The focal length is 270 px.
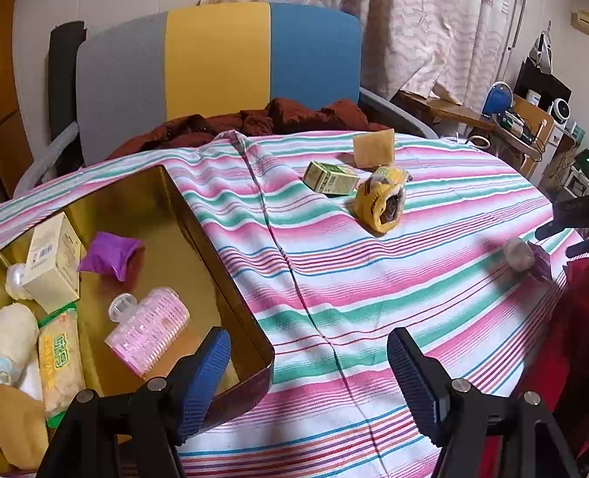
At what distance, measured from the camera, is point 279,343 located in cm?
19.8

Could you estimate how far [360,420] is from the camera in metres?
0.154

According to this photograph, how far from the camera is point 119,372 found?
0.168 m

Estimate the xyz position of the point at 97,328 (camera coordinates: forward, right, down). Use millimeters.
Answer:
(192, -186, 79)

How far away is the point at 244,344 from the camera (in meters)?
0.197

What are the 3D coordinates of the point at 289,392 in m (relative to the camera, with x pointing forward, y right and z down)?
(0.169, -0.005, 0.109)

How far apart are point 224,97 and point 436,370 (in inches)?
39.08

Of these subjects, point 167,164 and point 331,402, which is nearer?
point 331,402

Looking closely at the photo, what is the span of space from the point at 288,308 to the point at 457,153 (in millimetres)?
618

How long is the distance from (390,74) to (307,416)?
1179 millimetres

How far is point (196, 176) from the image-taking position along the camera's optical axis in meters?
0.377

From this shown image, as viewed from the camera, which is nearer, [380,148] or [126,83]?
[380,148]

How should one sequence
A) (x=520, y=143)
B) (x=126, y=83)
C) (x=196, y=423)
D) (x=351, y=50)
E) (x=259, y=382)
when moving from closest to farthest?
(x=196, y=423), (x=259, y=382), (x=126, y=83), (x=351, y=50), (x=520, y=143)

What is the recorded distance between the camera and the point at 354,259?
275 millimetres

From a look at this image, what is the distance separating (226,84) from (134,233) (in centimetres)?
76.4

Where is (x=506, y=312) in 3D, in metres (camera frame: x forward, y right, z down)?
(0.234, 0.246, 0.081)

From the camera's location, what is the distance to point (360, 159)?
0.422m

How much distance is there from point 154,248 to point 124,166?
0.771 feet

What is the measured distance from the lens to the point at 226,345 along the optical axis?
10.8 centimetres

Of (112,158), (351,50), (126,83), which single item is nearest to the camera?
(112,158)

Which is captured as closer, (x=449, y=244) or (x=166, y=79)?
(x=449, y=244)

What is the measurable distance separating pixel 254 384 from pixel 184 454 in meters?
0.083

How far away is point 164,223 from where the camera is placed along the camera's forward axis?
29.6 centimetres
